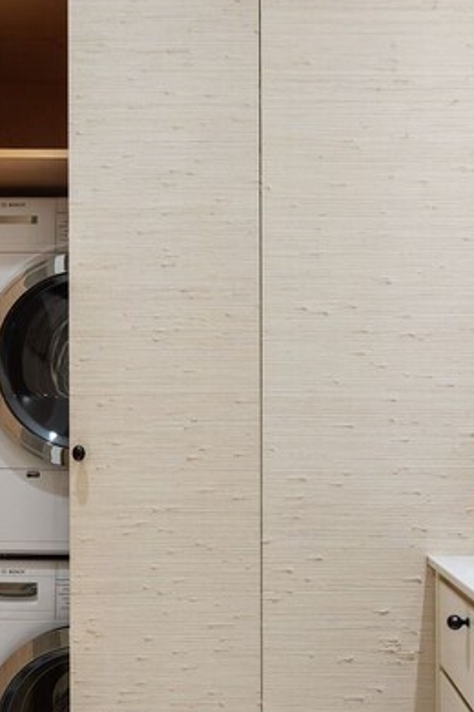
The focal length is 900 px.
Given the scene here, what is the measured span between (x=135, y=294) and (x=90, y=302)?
4.0 inches

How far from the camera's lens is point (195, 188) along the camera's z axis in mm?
2037

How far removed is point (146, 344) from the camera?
2014 millimetres

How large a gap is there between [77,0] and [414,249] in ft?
3.02

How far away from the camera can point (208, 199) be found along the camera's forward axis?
2.03 metres

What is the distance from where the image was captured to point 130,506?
1.98m

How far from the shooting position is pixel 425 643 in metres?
1.92

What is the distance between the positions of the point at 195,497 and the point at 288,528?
22cm

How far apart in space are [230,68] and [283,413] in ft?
2.51

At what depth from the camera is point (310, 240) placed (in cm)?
202

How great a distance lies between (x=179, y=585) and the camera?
1.96m

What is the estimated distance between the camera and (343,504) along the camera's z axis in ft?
6.42

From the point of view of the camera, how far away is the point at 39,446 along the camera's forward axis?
2.22 metres

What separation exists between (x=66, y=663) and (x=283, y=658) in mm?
599

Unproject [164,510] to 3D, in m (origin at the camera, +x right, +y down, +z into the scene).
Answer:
(-0.16, 0.35, 1.98)

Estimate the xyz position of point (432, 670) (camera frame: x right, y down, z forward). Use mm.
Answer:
(435, 700, 1918)

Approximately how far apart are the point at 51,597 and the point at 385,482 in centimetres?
88

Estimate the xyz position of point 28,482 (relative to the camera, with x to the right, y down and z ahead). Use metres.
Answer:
(-0.51, 0.32, 2.24)
